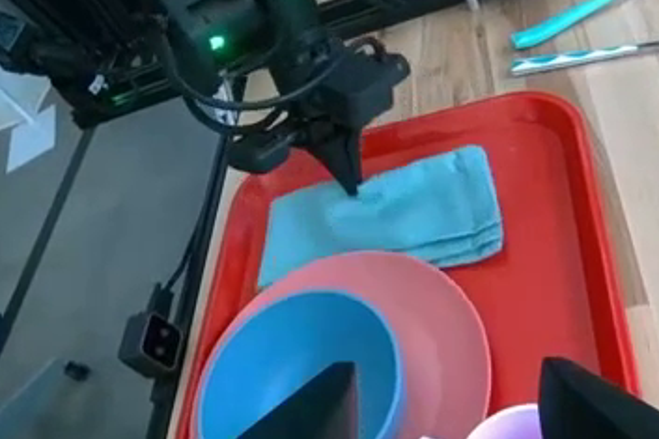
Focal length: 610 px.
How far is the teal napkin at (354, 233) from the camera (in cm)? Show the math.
Physical span ≈ 22.3 cm
Edge pixels: (264, 257), (495, 197)
Span in the image = √((495 − 264)² + (257 − 197)²) = 239 px
Distance = focal length × physical span ÷ span in the image = 610 × 22.3 ÷ 239 = 56.9 cm
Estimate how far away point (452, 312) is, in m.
0.460
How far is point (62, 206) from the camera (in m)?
2.454
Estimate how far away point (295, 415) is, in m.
0.082
